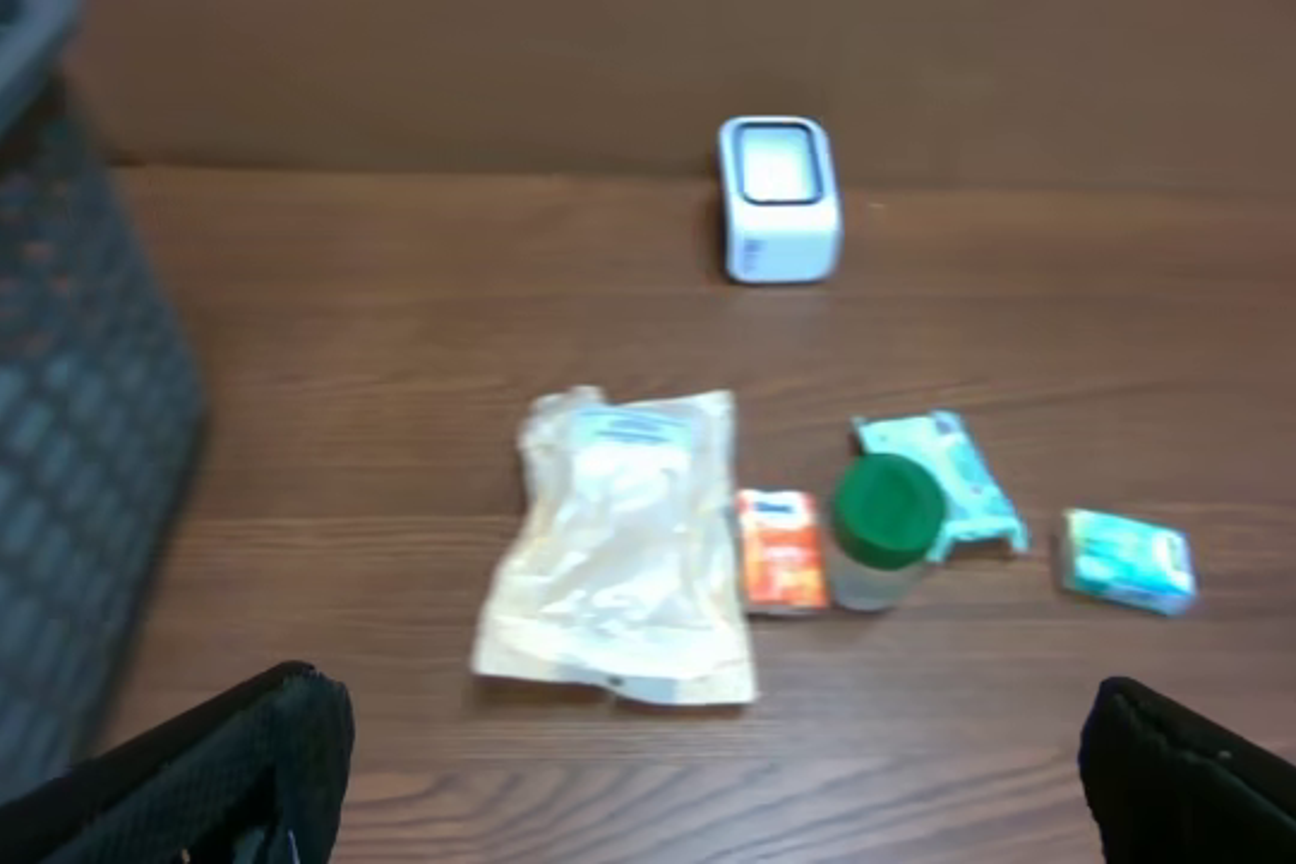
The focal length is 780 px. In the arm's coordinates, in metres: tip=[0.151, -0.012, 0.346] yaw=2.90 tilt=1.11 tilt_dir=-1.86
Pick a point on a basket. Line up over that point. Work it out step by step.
Basket: pixel (68, 382)
Going straight down, the gripper lands: below the picture
Gap right in the picture ≈ -0.284 m
Gap up in the picture ≈ 0.206 m
Picture right, in the arm's axes = (cos(yaw), sin(yaw)) = (cos(2.90), sin(2.90)) = (-0.971, 0.239)
Picture up, in the arm's axes = (-sin(yaw), cos(yaw)) = (-0.239, -0.971)
Move = gap right · picture right + gap up · picture up = -0.284 · (-0.971, 0.239) + 0.206 · (-0.239, -0.971) = (0.227, -0.268) m
New position = tip + move = (0.151, -0.012) + (0.227, -0.268) = (0.378, -0.280) m
Distance to move = √(0.227² + (-0.268)²) = 0.351 m
Lined up before the move (within 0.02 m)? 0.351 ≥ 0.02, so no
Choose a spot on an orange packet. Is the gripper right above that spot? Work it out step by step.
Orange packet: pixel (778, 514)
Going straight down, the gripper lands: below the picture
Gap right in the picture ≈ 0.075 m
Gap up in the picture ≈ 0.228 m
Picture right, in the arm's axes = (cos(yaw), sin(yaw)) = (cos(2.90), sin(2.90)) = (-0.971, 0.239)
Picture up, in the arm's axes = (-sin(yaw), cos(yaw)) = (-0.239, -0.971)
Move = gap right · picture right + gap up · picture up = 0.075 · (-0.971, 0.239) + 0.228 · (-0.239, -0.971) = (-0.127, -0.203) m
New position = tip + move = (0.151, -0.012) + (-0.127, -0.203) = (0.024, -0.215) m
Distance to move = √((-0.127)² + (-0.203)²) = 0.239 m
Lined up (within 0.02 m)? 0.239 ≥ 0.02, so no
